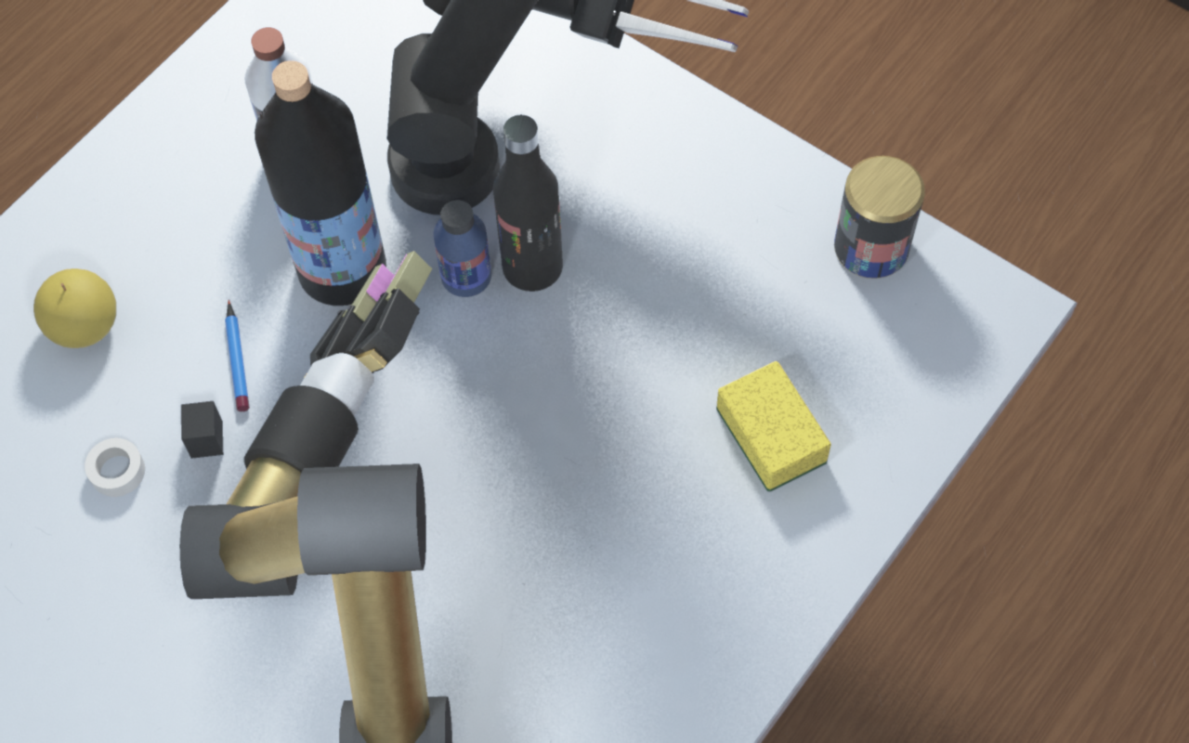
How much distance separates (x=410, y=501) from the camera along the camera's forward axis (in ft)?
3.865

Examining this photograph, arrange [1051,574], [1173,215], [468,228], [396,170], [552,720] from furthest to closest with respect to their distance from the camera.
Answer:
[1173,215] → [1051,574] → [396,170] → [468,228] → [552,720]

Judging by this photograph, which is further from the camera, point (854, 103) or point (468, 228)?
point (854, 103)

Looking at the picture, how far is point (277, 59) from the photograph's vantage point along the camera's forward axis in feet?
5.529

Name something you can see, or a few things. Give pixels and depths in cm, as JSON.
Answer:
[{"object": "marker", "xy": [236, 360], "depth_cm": 171.4}]

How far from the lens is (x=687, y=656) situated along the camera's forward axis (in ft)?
5.205

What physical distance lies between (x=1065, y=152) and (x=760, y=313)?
103.6 centimetres

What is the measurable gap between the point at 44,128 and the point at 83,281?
1.046 metres

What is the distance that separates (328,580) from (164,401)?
24.7cm

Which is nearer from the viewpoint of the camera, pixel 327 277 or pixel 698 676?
pixel 698 676

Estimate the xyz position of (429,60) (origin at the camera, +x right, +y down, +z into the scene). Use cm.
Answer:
(-15.0, -28.2, 164.1)

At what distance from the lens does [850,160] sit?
8.538ft

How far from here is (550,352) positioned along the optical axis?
1.728 meters

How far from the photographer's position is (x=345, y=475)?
119.3cm

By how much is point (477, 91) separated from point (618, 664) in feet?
1.766

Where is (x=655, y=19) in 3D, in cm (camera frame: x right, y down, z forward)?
(9.2, -53.0, 272.4)

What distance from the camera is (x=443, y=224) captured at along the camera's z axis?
5.479 feet

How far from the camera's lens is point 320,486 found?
1186mm
